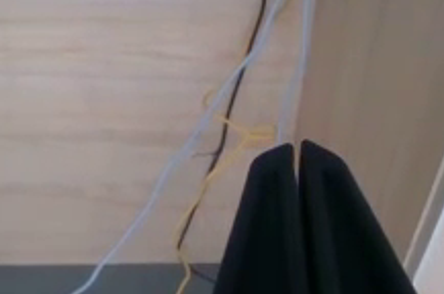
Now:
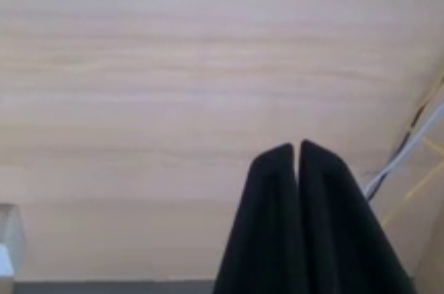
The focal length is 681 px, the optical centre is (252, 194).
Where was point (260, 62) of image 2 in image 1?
[62, 43]
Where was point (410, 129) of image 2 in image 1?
[233, 112]
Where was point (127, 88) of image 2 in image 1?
out of view
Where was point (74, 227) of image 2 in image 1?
out of view
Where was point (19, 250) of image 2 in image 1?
out of view
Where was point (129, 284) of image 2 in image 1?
out of view
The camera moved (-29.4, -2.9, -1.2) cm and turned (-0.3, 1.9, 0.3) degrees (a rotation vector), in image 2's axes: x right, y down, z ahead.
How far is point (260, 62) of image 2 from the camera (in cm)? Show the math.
In image 1: (62, 43)
Lens distortion: small
With the camera's turn undone = (62, 43) rotated by (0.3, -1.9, -0.3) degrees = (36, 39)
Disparity in x = 36 − 260 = -224 px
Pixels from centre = 36 − 252 = -216 px
Depth = (focal length × move right − pixels from centre × move ahead) / disparity = (681 × (-29.4) − (-216) × (-1.2)) / (-224) = (-20021.4 − 259.2) / (-224) = -20280.6 / (-224) = 90.5 cm
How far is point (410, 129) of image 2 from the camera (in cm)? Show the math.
In image 1: (233, 112)
Lens distortion: small
With the camera's turn undone = (233, 112) rotated by (0.3, -1.9, -0.3) degrees = (210, 108)
Disparity in x = 210 − 410 = -200 px
Pixels from centre = 210 − 252 = -42 px
Depth = (focal length × move right − pixels from centre × move ahead) / disparity = (681 × (-29.4) − (-42) × (-1.2)) / (-200) = (-20021.4 − 50.4) / (-200) = -20071.8 / (-200) = 100.4 cm
